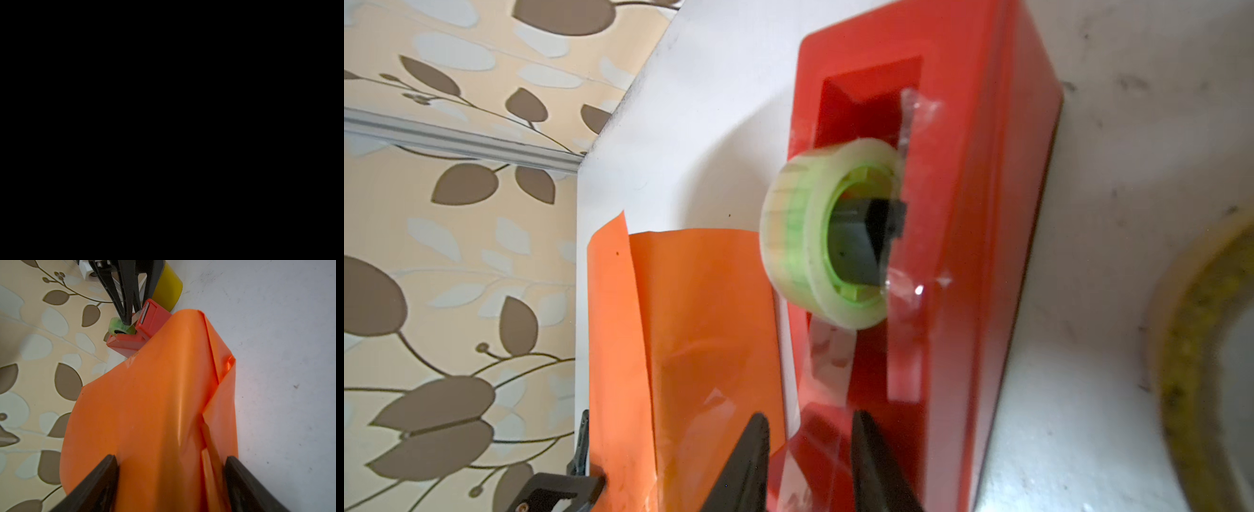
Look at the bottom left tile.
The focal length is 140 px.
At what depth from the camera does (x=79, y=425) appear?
18.7 centimetres

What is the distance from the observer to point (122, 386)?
0.135 m

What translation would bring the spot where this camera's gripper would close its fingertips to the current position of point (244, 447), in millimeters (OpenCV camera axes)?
(60, -4, 18)

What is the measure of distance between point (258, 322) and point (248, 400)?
0.078 metres

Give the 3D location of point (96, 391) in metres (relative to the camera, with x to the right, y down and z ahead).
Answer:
(-0.092, 0.007, 0.185)

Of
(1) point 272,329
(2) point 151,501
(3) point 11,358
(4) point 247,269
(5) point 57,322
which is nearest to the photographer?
(2) point 151,501

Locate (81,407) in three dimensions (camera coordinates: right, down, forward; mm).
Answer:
(-123, 28, 205)

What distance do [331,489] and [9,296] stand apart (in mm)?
681

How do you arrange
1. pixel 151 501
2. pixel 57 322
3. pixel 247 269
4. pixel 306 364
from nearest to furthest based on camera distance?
pixel 151 501 < pixel 306 364 < pixel 247 269 < pixel 57 322

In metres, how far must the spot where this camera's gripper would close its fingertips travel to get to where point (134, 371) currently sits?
0.078

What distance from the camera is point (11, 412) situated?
0.358 meters

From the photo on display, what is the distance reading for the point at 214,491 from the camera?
0.068m

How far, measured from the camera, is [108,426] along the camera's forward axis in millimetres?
126

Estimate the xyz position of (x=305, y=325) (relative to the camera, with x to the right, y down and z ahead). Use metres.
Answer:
(0.110, -0.046, 0.108)

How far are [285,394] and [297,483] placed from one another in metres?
0.055

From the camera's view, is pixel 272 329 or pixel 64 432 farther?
pixel 64 432

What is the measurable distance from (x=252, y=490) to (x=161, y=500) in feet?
0.138

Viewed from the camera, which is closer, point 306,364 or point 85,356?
point 306,364

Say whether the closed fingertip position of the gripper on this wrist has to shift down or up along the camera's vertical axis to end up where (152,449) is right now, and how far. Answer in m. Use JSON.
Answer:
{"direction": "up", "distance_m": 0.019}

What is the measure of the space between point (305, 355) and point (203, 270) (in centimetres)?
22.4

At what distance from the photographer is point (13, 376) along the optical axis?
373mm

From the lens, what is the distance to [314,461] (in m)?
0.082

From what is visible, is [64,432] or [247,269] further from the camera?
[64,432]

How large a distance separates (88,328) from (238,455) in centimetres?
60.0

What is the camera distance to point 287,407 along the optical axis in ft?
0.329

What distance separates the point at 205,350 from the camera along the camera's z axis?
87 mm

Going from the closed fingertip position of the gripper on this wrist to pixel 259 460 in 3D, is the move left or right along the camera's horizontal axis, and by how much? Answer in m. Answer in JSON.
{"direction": "right", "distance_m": 0.066}
